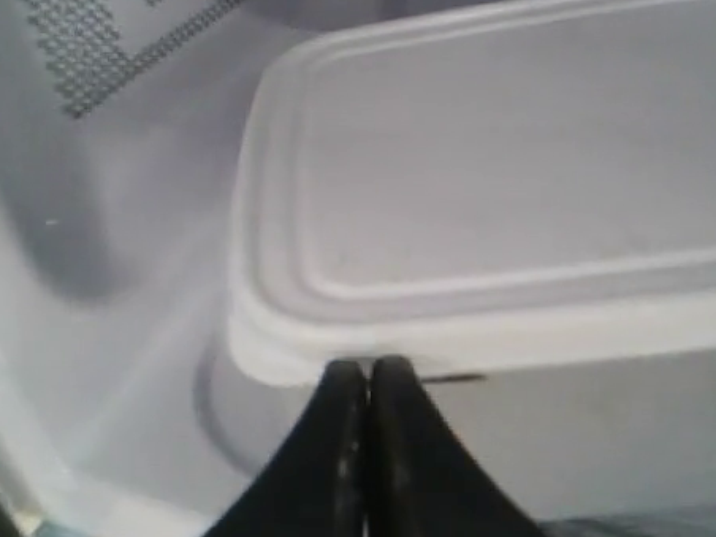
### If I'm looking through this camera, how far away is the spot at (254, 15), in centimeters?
Around 32.7 centimeters.

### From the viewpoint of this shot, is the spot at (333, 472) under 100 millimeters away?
yep

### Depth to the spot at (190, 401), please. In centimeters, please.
Looks like 23.6 centimeters.

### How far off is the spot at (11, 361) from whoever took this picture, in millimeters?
Somewhere near 209 millimeters.

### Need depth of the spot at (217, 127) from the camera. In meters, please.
0.293 meters or so.

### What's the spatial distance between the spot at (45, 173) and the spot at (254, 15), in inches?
Roughly 5.6 inches in a straight line.

